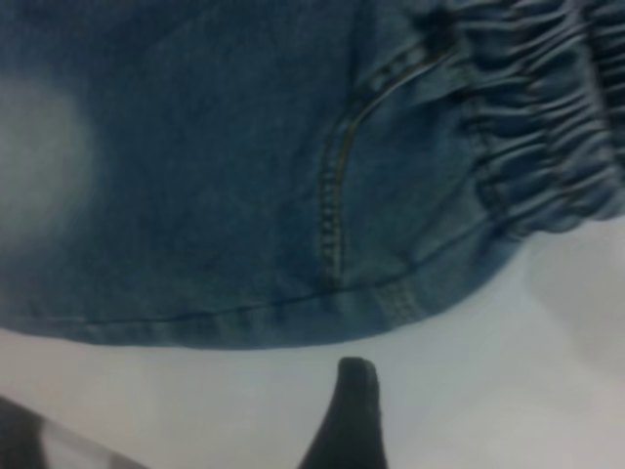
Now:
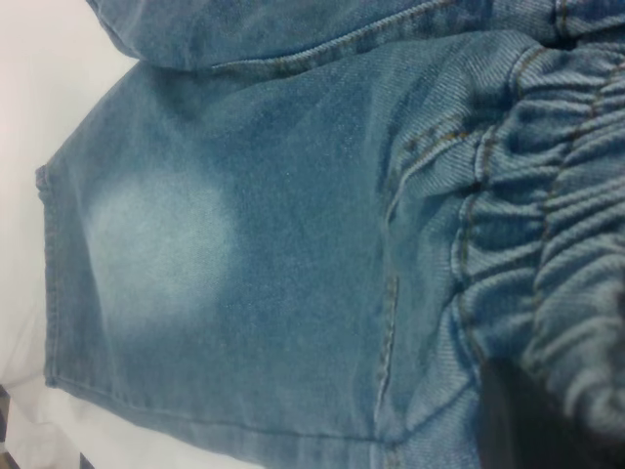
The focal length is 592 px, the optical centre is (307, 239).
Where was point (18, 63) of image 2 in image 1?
out of view
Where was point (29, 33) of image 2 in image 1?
out of view
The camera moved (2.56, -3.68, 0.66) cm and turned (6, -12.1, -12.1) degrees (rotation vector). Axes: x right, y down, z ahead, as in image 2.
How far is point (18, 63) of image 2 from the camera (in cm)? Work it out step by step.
Same point in image 1: out of view, so can't triangulate
Depth by eye ≈ 56.0 cm
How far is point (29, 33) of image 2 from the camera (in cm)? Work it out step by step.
Same point in image 1: out of view, so can't triangulate
Depth by eye ≈ 54.2 cm
